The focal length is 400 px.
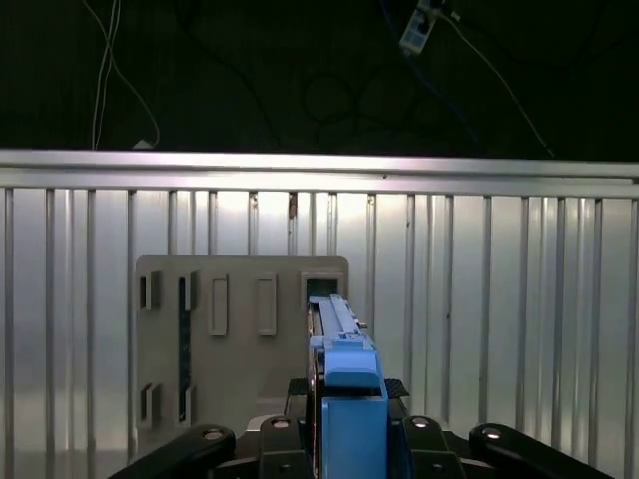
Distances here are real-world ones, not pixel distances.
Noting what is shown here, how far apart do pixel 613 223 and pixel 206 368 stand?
0.446m

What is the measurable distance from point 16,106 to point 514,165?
4.654 feet

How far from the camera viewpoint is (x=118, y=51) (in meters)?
1.203

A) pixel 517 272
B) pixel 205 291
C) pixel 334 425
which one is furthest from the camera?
pixel 517 272

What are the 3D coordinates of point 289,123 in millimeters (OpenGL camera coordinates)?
(-86, 371, -1216)

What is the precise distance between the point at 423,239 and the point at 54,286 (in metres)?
0.374

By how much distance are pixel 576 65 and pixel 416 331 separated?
128.8cm

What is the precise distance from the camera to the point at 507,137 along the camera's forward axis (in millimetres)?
1239

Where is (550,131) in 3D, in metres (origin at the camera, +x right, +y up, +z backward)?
(0.741, 0.358, -1.245)

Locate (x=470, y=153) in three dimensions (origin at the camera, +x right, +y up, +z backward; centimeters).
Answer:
(48.1, 28.4, -123.6)

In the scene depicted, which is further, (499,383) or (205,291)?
(499,383)

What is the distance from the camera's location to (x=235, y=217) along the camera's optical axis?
39.7cm

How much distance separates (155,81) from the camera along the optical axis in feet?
3.956

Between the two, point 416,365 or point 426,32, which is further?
point 426,32

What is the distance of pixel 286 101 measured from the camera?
3.980ft

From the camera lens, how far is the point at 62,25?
1.202 m

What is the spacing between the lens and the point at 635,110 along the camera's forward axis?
49.47 inches

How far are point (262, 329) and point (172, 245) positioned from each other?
4.87 inches

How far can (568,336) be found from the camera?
1.355 feet

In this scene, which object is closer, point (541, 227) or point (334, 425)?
point (334, 425)

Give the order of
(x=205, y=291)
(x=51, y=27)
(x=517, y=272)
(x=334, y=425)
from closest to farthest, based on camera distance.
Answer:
(x=334, y=425) → (x=205, y=291) → (x=517, y=272) → (x=51, y=27)

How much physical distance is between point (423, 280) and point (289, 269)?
138mm

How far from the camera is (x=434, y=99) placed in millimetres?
1225
